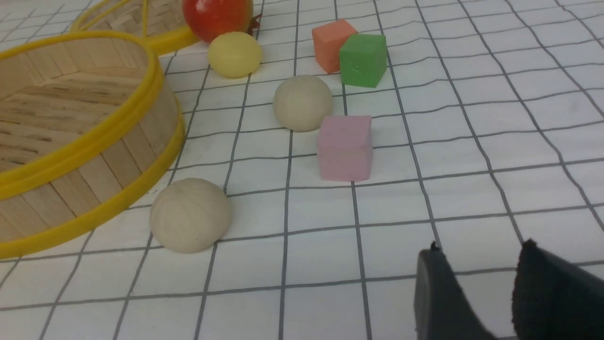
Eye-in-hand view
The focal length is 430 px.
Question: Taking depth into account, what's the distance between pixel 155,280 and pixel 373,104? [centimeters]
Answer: 24.0 cm

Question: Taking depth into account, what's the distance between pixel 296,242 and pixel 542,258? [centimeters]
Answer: 21.2 cm

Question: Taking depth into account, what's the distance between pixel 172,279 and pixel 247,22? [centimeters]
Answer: 32.4 cm

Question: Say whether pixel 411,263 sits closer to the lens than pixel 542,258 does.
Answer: no

